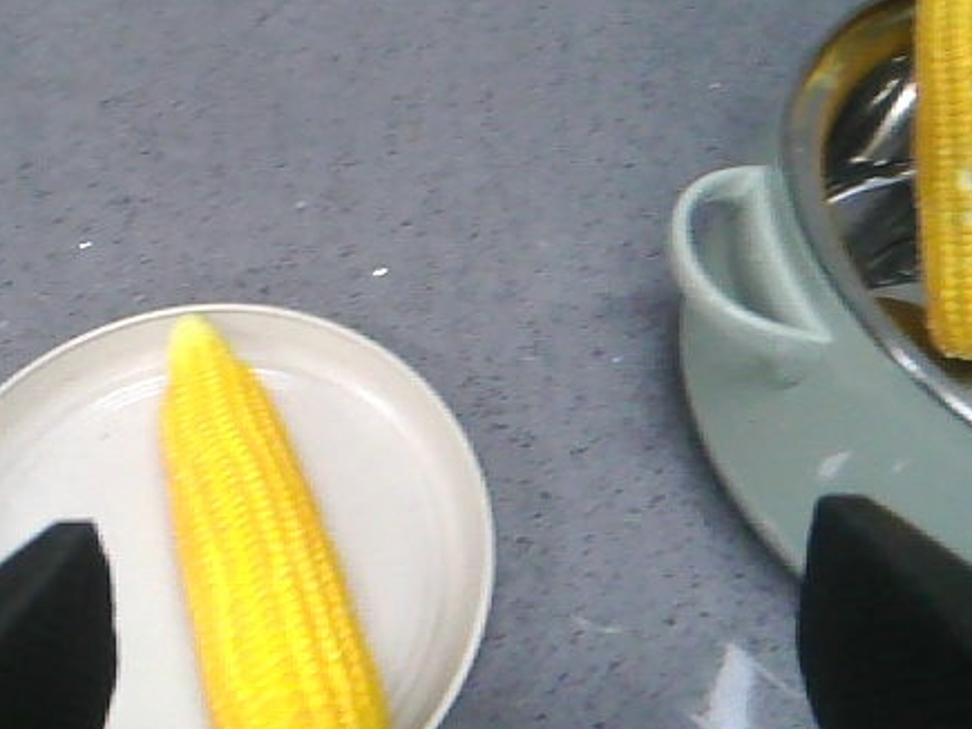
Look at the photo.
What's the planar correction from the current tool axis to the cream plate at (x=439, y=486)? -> It's 2 mm to the left and 136 mm down in the gripper's frame.
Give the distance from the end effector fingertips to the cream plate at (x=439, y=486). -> The cream plate at (x=439, y=486) is 280 mm away.
